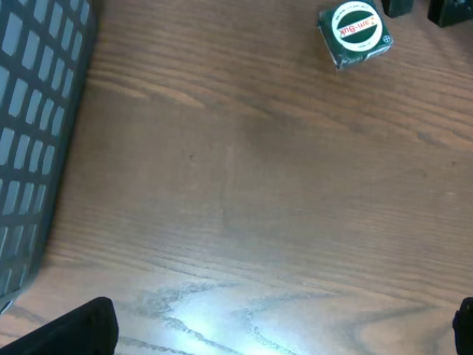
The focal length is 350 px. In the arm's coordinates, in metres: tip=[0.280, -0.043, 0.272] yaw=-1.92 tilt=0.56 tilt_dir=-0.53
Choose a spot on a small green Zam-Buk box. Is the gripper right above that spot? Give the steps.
Small green Zam-Buk box: pixel (352, 28)
Going straight down, the gripper lands at: (252, 250)
Error right in the picture ~ 0.104 m
Error up in the picture ~ 0.239 m
Picture right, in the arm's axes = (cos(yaw), sin(yaw)) = (cos(-1.92), sin(-1.92)) = (-0.342, -0.940)
Picture up, in the arm's axes = (-sin(yaw), cos(yaw)) = (0.940, -0.342)
Move = error right * picture right + error up * picture up = 0.104 * (-0.342, -0.940) + 0.239 * (0.940, -0.342) = (0.189, -0.179) m
Goal = tip + move = (0.280, -0.043) + (0.189, -0.179) = (0.469, -0.222) m
Distance to move = sqrt(0.189**2 + (-0.179)**2) = 0.260 m
Lined up (within 0.02 m)? 0.260 >= 0.02, so no
